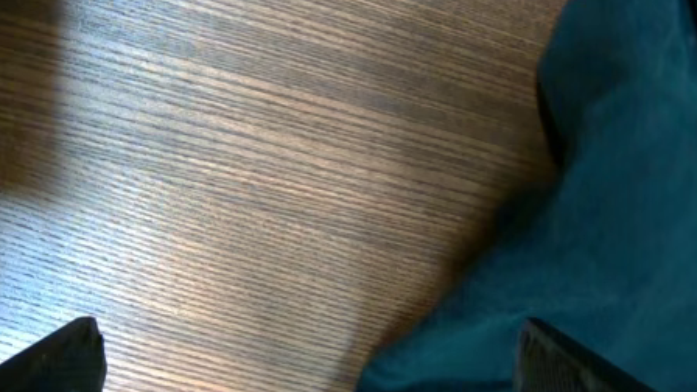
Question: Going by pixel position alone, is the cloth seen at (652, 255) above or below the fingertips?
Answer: Above

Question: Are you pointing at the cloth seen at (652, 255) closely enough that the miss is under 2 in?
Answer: No

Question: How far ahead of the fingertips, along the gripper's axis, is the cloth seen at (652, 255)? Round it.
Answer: 7 cm

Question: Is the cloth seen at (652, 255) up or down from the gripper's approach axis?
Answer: Down

